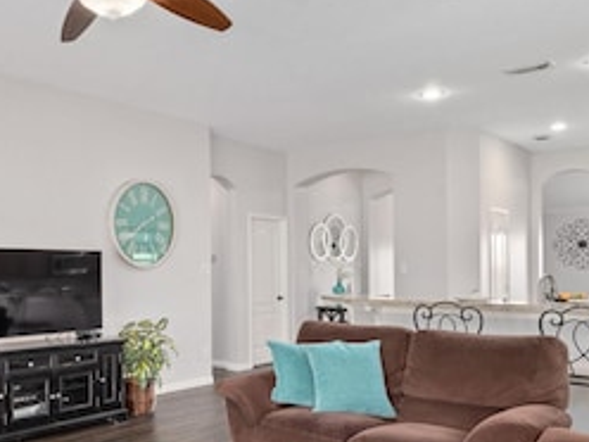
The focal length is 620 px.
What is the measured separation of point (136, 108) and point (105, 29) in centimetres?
188

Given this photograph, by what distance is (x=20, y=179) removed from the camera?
4.73 meters

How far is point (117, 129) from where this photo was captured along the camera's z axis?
562 centimetres

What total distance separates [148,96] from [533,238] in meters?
6.15

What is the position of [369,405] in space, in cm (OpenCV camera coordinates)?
(35, 95, 324)

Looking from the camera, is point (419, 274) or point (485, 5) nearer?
point (485, 5)

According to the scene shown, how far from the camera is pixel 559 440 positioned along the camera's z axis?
2.40 metres

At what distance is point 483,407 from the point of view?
3.16 metres

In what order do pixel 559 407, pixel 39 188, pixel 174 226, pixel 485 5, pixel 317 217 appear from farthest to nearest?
pixel 317 217, pixel 174 226, pixel 39 188, pixel 485 5, pixel 559 407

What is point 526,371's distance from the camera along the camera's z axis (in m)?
3.18

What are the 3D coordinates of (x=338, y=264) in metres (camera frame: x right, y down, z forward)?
(0.54, 0.65, 9.07)

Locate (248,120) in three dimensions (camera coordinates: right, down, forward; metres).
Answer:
(-0.54, -1.03, 6.54)

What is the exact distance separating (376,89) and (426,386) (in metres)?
3.14

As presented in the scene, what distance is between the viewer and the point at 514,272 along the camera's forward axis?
895 centimetres

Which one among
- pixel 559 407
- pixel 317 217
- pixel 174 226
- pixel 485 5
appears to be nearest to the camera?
pixel 559 407

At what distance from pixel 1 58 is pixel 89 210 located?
1.52m

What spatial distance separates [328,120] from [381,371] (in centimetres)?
387

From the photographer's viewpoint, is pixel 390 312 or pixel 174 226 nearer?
pixel 390 312

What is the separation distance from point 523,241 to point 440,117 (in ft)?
10.2

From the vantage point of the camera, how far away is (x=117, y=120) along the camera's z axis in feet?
18.5

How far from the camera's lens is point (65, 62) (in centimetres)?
450

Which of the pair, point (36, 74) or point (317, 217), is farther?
point (317, 217)

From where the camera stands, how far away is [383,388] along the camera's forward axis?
3.31 meters
